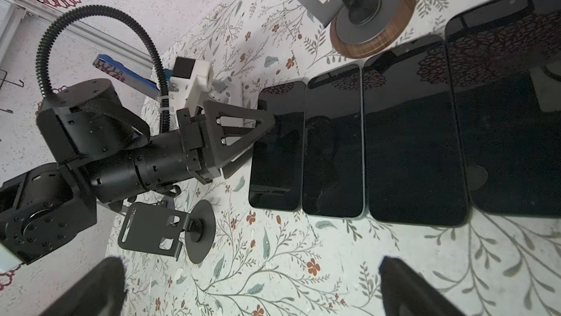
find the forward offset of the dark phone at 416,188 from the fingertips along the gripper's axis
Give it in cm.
10.2
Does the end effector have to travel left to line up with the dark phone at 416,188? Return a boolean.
false
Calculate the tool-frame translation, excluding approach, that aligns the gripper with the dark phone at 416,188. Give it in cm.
right by 12.8, down by 5.2
